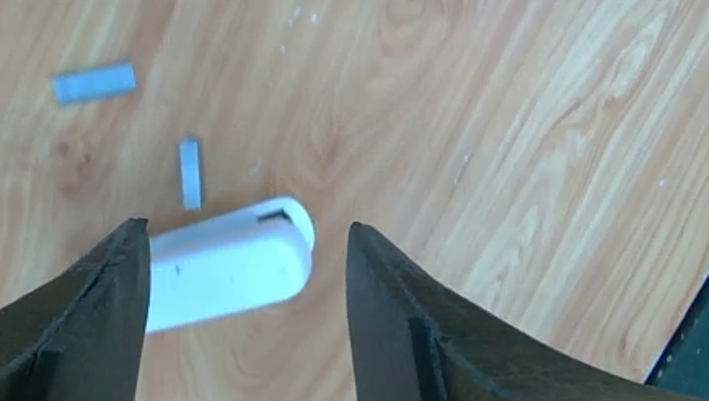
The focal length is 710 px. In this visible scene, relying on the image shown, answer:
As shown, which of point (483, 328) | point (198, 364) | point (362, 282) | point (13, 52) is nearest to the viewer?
point (483, 328)

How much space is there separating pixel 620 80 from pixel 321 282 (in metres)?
0.15

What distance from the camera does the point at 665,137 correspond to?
1.037 ft

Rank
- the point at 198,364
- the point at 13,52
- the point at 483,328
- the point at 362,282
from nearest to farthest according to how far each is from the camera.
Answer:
1. the point at 483,328
2. the point at 362,282
3. the point at 13,52
4. the point at 198,364

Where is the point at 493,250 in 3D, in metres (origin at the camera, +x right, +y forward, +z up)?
(0.059, 0.322, -0.021)

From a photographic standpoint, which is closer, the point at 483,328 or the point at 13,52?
the point at 483,328

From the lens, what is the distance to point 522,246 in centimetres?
32.3

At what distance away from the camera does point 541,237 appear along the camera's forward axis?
32.2 cm

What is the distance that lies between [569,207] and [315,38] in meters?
0.13

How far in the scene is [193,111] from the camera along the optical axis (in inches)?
11.68

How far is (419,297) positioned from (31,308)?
0.05 meters

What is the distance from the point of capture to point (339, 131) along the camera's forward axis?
0.998 feet

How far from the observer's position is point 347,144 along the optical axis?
12.04 inches

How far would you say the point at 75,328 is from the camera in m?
0.09

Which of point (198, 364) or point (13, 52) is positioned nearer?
point (13, 52)

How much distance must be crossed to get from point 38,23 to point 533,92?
213mm

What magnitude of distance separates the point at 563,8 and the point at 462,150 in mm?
71

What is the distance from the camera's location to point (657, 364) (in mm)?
343

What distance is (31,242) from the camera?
304 millimetres

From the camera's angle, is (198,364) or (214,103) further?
(198,364)

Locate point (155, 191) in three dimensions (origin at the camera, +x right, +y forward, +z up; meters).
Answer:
(-0.088, 0.303, 0.004)

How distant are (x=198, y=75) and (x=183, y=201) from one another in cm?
5.6

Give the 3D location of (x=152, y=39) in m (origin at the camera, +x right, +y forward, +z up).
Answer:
(-0.086, 0.288, 0.068)
